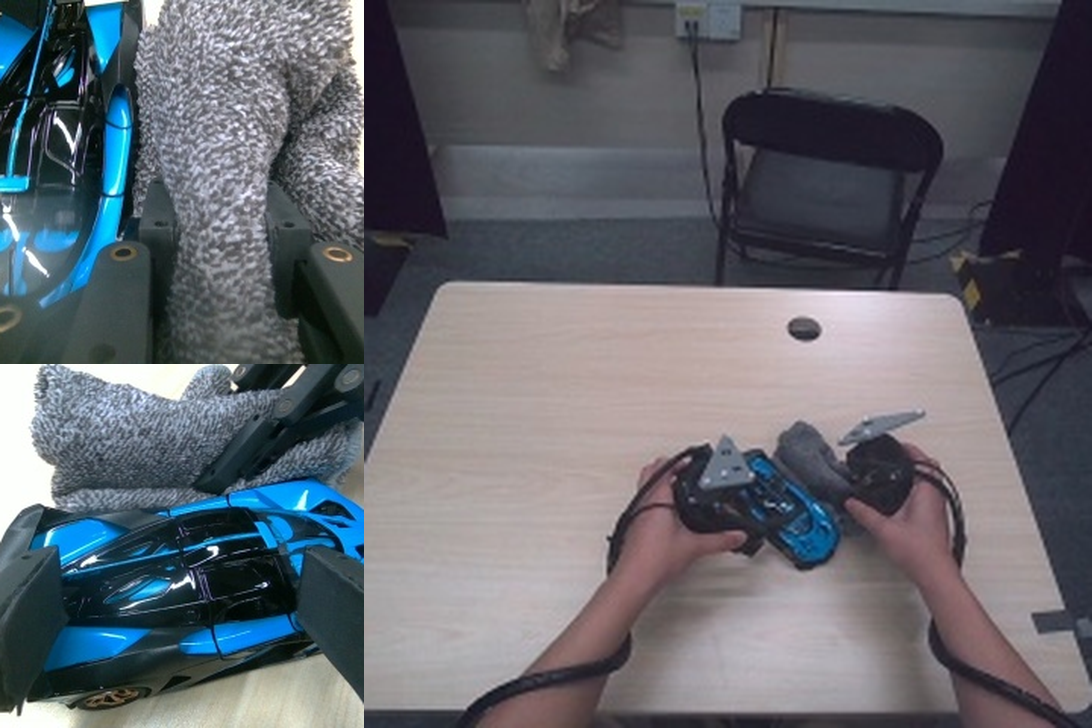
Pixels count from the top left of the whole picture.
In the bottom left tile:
Distance from camera: which is greater, the glossy blue-and-black toy car at (192, 592) or the spot at (99, 508)?
the spot at (99, 508)
Give the depth of the spot at (36, 472) relative to the camera.
0.18 metres
Can you estimate how far the glossy blue-and-black toy car at (192, 592) is from the spot at (102, 504)?
0.06 metres
From the camera's point of view, which is nearer: the spot at (73, 476) or the spot at (157, 642)?
the spot at (157, 642)
distance from the spot at (52, 549) to the spot at (99, 508)?
0.05 metres
How far does the spot at (52, 549) lie from the point of view of this shot?
0.08 metres
Say which is more distant from the camera: the spot at (43, 695) or the spot at (102, 504).
the spot at (102, 504)
